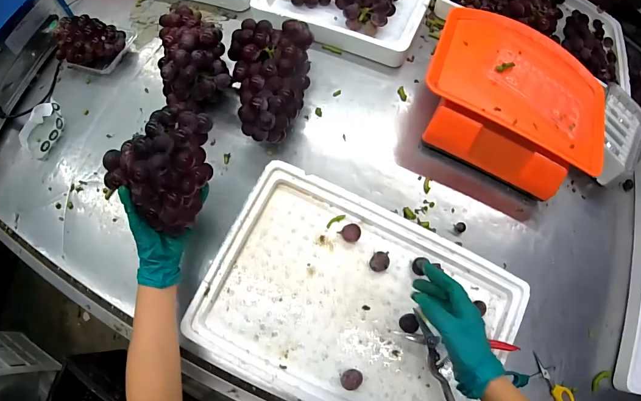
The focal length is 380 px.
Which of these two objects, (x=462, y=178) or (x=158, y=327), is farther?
(x=462, y=178)

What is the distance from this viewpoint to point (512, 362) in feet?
1.57

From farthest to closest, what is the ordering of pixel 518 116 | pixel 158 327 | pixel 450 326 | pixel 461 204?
pixel 461 204, pixel 518 116, pixel 158 327, pixel 450 326

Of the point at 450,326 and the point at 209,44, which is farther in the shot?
the point at 209,44

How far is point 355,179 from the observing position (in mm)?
568

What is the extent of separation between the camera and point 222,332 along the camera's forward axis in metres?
0.48

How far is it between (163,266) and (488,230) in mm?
477

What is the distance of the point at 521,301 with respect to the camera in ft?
1.56

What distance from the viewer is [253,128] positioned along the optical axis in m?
0.51

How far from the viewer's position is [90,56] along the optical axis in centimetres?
61.7

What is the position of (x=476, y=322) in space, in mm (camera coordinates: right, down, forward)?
(164, 125, 354)

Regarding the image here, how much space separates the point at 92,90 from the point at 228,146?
353 millimetres

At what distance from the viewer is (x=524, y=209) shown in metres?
0.57

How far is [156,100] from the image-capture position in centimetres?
62.2

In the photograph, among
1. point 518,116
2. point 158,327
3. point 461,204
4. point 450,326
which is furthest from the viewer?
point 461,204

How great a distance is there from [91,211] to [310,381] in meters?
0.46

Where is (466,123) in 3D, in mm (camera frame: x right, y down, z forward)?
(214, -117, 519)

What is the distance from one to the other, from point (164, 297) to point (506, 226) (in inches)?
20.30

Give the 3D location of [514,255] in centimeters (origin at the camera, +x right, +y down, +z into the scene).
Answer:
(31.2, 8.1, 54.0)

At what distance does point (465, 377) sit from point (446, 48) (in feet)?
1.48

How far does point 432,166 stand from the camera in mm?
581

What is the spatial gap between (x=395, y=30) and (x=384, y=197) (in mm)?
332

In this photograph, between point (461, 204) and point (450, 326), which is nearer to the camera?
point (450, 326)
